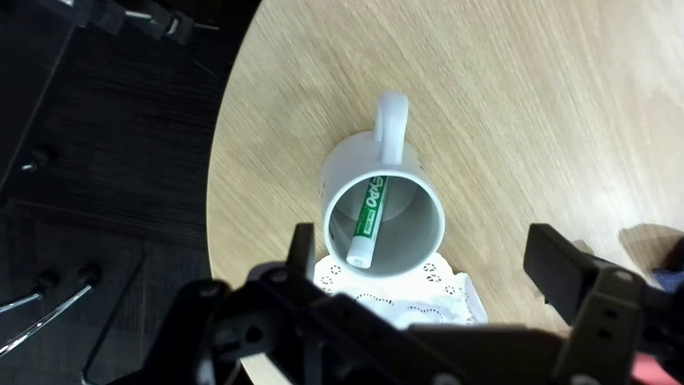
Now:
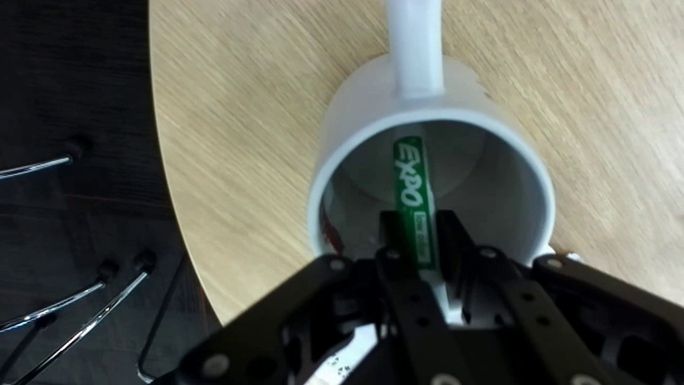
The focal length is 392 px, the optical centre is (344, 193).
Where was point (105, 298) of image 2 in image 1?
[37, 312]
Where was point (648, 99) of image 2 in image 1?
[505, 184]
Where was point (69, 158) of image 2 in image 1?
[33, 166]
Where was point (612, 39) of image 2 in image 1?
[486, 150]
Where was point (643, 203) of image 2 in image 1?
[503, 244]
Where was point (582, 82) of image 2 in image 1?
[470, 170]
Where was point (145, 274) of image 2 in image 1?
[89, 287]
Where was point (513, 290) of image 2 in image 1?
on the gripper
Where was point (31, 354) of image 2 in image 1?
out of view
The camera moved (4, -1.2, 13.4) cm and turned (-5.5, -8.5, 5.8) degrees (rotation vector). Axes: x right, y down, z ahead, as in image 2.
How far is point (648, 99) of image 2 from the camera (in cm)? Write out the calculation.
In image 1: (505, 184)
Lens distortion: small
Corrected for the turn = (505, 184) rotated by (5.5, 8.5, -5.8) degrees = (576, 123)
Shift in x = 576 - 648 = -72 px
Pixels from centre = 576 - 344 = 232 px
Depth = (focal length * move right - pixels from centre * move ahead) / shift = (392 * 4 - 232 * 13.4) / (-72) = (1568 - 3108.8) / (-72) = -1540.8 / (-72) = 21.4 cm
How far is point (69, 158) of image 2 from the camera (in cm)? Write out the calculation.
In image 1: (33, 166)
Lens distortion: small
Corrected for the turn = (33, 166) rotated by (5.5, 8.5, -5.8) degrees = (114, 158)
Shift in x = 114 - 69 = 45 px
Pixels from centre = 114 - 344 = -230 px
Depth = (focal length * move right - pixels from centre * move ahead) / shift = (392 * 4 - (-230) * 13.4) / 45 = (1568 - (-3082)) / 45 = 4650 / 45 = 103.3 cm
